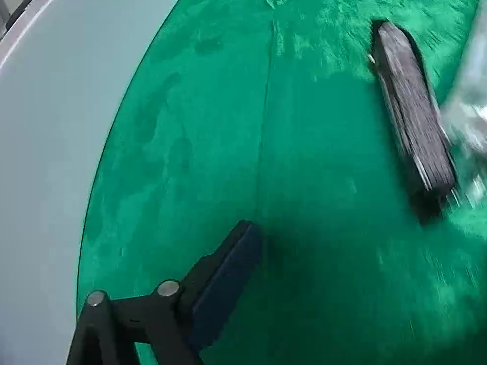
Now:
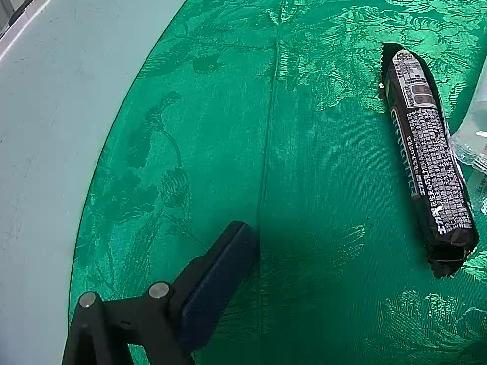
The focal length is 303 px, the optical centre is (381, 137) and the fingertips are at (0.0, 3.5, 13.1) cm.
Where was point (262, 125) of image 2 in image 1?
[261, 97]
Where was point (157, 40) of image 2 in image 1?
[159, 28]
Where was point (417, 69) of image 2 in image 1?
[404, 43]
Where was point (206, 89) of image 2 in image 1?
[208, 68]
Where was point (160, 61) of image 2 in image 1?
[163, 46]
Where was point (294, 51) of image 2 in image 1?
[289, 31]
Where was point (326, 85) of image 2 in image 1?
[320, 59]
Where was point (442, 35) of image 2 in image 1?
[428, 12]
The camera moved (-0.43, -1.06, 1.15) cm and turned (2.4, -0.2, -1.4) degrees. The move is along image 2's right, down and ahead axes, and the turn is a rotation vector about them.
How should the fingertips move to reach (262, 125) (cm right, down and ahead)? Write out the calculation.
Same point in image 1: (261, 97)
Lens distortion: too large to triangulate
Depth by eye ≈ 14.5 cm
Right of the camera ≈ -6.0 cm
Down from the camera ≈ -0.6 cm
From the fingertips = (right, down, depth) − fingertips = (-6.0, -0.6, 14.5) − (0.0, 3.5, 13.1) = (-6.0, -4.1, 1.4) cm
Would closing now pinch that exact spot? no
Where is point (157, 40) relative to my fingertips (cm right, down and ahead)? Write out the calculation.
Same point in image 1: (159, 28)
Lens distortion: too large to triangulate
Depth by eye ≈ 20.1 cm
Right of the camera ≈ -19.6 cm
Down from the camera ≈ -8.5 cm
From the fingertips = (right, down, depth) − fingertips = (-19.6, -8.5, 20.1) − (0.0, 3.5, 13.1) = (-19.6, -12.0, 7.0) cm
Would closing now pinch that exact spot? no
